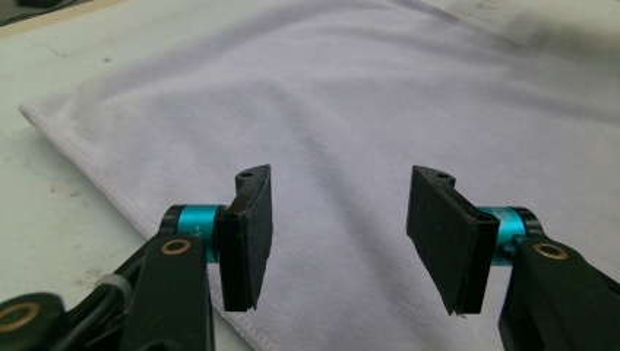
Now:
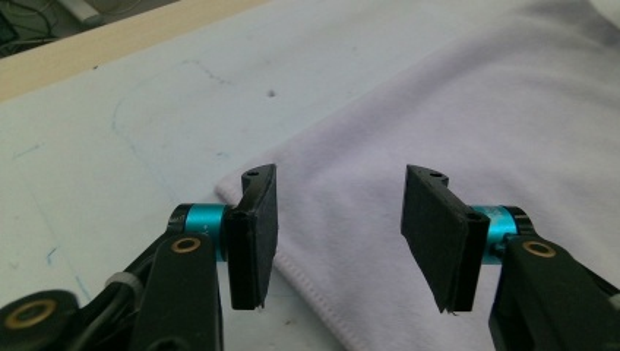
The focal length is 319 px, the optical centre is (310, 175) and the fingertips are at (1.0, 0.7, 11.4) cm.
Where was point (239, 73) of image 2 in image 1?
[82, 49]
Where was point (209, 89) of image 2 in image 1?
[53, 61]
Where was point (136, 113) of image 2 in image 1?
out of view
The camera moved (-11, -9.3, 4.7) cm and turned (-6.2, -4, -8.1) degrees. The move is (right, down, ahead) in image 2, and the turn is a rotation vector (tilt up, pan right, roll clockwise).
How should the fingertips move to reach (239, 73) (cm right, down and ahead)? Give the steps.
Same point in image 1: (82, 49)
Lens distortion: small
Corrected for the turn = (82, 49) rotated by (6.2, 4, 8.1) degrees = (125, -16)
Disparity in x = 125 - 239 = -114 px
Pixels from centre = 125 - 310 = -185 px
Depth = (focal length * move right - pixels from centre * move ahead) / disparity = (319 * (-11) - (-185) * 4.7) / (-114) = (-3509 - (-869.5)) / (-114) = -2639.5 / (-114) = 23.2 cm
Right of the camera = (x - centre x) * depth / focal length = (239 - 310) * 23.2 / 319 = -5.2 cm
Down from the camera = (y - centre y) * depth / focal length = (73 - 175) * 23.2 / 319 = -7.4 cm
From the fingertips = (right, down, depth) - fingertips = (-5.2, -7.4, 23.2) - (1.0, 0.7, 11.4) = (-6.2, -8.1, 11.8) cm
Is that point where the fingertips would close? no
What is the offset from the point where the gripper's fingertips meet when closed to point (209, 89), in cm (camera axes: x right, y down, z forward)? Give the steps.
Same point in image 1: (53, 61)
Lens distortion: small
Corrected for the turn = (53, 61) rotated by (6.2, 4, 8.1) degrees = (97, -7)
Disparity in x = 97 - 209 = -112 px
Pixels from centre = 97 - 310 = -213 px
Depth = (focal length * move right - pixels from centre * move ahead) / disparity = (319 * (-11) - (-213) * 4.7) / (-112) = (-3509 - (-1001.1)) / (-112) = -2507.9 / (-112) = 22.4 cm
Right of the camera = (x - centre x) * depth / focal length = (209 - 310) * 22.4 / 319 = -7.1 cm
Down from the camera = (y - centre y) * depth / focal length = (89 - 175) * 22.4 / 319 = -6.0 cm
From the fingertips = (right, down, depth) - fingertips = (-7.1, -6.0, 22.4) - (1.0, 0.7, 11.4) = (-8.1, -6.7, 11.0) cm
Is that point where the fingertips would close? no
